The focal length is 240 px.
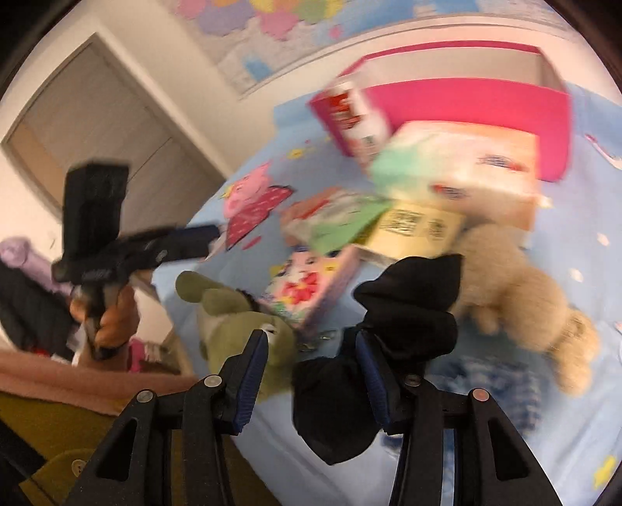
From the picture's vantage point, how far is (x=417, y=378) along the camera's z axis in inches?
3.07

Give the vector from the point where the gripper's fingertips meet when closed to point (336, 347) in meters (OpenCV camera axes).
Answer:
(0.016, 0.016, 0.036)

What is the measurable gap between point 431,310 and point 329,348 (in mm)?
91

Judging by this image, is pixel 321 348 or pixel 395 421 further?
pixel 321 348

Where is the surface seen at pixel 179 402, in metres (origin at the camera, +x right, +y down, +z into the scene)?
(-0.048, 0.045, 0.067)

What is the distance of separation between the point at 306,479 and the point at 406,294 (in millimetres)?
137

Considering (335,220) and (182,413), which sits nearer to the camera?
(182,413)

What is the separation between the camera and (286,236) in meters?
0.240

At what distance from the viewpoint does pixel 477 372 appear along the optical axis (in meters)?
0.103

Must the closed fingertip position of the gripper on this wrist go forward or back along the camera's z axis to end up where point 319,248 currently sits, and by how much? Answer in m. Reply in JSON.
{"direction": "forward", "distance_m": 0.042}

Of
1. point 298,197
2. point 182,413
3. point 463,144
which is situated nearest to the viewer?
point 182,413

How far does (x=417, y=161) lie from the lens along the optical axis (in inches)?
5.72

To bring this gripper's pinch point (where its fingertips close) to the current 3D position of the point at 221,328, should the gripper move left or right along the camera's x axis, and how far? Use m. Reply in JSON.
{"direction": "left", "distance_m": 0.064}

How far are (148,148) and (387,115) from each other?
1.451m

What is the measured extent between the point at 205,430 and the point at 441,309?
10.2 cm

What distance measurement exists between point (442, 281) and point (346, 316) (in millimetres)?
91

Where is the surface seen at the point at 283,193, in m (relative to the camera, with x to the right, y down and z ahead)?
(-0.041, -0.115, 0.326)

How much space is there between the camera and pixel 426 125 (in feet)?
0.526

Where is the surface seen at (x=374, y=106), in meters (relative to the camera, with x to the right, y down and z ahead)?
(0.058, -0.159, 0.182)

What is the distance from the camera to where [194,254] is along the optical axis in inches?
6.71

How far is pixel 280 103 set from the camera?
57.1cm

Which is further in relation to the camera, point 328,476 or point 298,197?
point 298,197

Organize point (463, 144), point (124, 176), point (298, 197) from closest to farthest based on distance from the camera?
point (463, 144), point (124, 176), point (298, 197)

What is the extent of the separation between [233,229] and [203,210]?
7.46 inches

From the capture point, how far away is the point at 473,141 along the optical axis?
0.124 meters

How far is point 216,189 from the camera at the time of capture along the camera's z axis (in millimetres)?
1397

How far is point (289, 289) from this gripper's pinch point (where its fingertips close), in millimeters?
59
